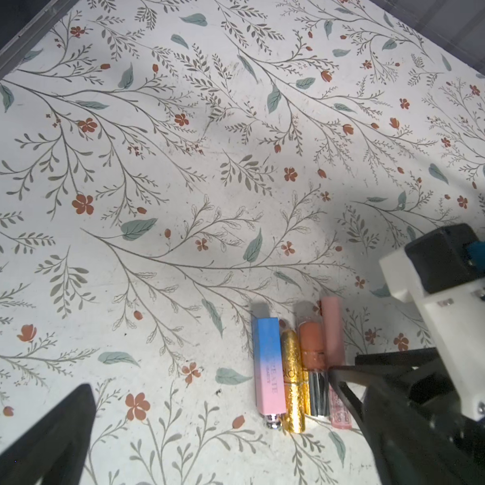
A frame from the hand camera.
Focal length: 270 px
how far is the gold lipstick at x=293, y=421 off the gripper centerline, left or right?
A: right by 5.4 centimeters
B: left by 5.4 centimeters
A

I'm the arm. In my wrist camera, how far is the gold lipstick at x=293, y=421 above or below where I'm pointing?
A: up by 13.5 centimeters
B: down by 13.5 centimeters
B

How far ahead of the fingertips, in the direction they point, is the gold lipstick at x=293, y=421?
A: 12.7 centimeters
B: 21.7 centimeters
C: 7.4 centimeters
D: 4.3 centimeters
C

